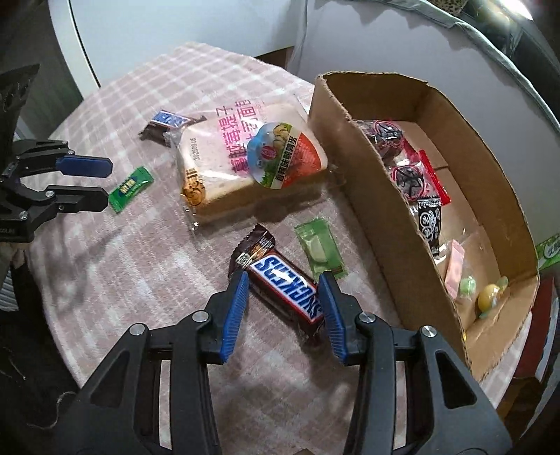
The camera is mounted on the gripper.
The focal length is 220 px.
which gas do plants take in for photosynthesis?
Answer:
Plants take in carbon dioxide for photosynthesis.
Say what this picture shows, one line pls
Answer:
Two blue-tipped grippers work over a checkered tablecloth with packaged snacks and an open cardboard box.
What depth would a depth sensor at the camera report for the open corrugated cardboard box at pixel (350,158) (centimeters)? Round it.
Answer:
14 centimetres
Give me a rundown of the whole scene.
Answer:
A gripper with blue fingertips is reaching over a dark wrapped bar on a pale checkered cloth, with a bread-like item in clear wrap and some small green packets nearby. An open cardboard box holding more small packaged items sits on the right. A second black gripper with blue tips comes in from the left.
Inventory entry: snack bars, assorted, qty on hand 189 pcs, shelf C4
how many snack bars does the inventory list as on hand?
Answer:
The inventory lists 189 pcs on hand.
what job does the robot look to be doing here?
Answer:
It looks to be picking up small packaged items from the table, probably to pack them into the cardboard box.
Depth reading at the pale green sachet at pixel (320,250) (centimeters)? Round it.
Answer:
15 centimetres
